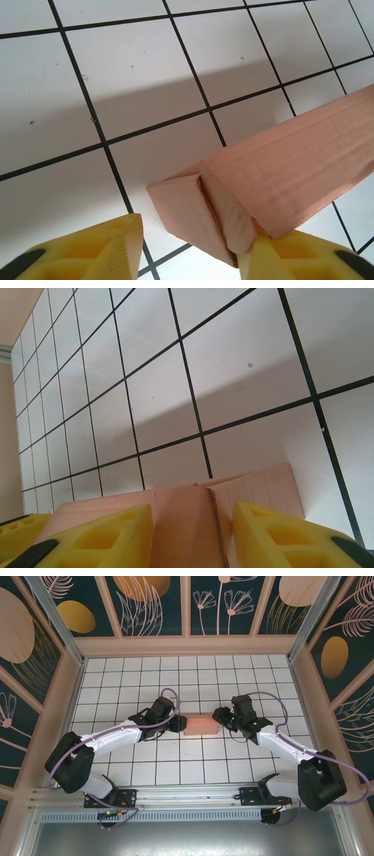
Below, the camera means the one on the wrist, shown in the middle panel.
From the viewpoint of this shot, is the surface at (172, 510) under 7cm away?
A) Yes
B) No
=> B
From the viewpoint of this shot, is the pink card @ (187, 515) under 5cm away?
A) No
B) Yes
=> A
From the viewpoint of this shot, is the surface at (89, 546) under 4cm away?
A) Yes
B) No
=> B
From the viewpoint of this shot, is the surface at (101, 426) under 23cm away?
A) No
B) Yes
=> A
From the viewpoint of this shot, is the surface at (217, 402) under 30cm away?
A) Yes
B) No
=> A
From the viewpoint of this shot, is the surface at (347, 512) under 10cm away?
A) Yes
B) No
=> B
